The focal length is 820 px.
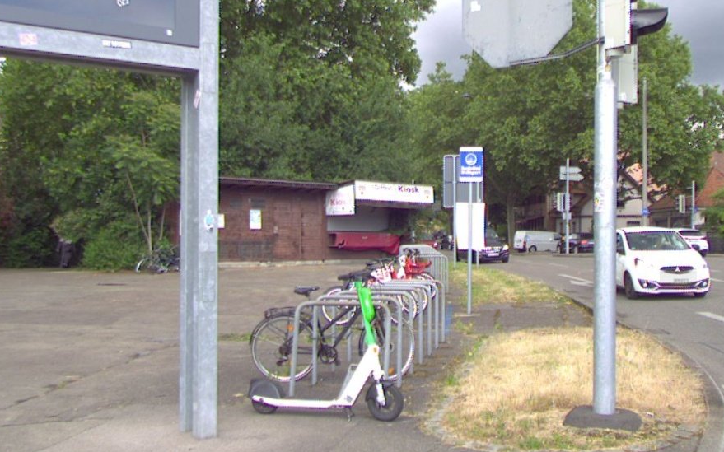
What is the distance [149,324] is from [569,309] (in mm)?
7517

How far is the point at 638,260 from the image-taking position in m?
17.3

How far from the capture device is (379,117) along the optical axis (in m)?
31.9

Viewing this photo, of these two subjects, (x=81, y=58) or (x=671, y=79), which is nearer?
(x=81, y=58)

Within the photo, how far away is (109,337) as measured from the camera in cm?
1193

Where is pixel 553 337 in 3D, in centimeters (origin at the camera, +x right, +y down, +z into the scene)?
(253, 141, 1084)

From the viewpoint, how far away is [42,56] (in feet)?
17.8

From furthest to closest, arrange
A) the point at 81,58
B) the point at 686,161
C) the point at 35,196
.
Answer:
1. the point at 686,161
2. the point at 35,196
3. the point at 81,58

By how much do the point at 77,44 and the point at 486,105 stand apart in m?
59.6

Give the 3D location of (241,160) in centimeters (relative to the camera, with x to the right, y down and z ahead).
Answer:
(-418, -220, 2830)

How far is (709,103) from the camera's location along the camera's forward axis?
57534mm

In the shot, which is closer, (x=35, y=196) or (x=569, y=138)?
(x=35, y=196)

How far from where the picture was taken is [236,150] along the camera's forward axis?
92.1 ft

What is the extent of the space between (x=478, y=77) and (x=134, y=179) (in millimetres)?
52774

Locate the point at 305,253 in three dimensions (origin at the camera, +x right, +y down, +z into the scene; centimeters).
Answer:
(-195, 93, 2843)

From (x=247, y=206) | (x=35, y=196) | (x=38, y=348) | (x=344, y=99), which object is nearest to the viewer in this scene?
(x=38, y=348)

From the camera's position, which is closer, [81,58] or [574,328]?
[81,58]

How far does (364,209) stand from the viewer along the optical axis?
30.3 meters

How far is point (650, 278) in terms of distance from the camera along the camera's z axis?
671 inches

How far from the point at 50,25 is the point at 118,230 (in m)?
20.6

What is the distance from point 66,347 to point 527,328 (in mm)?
6536

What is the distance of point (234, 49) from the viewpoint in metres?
32.9

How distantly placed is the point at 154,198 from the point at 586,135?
3706 centimetres
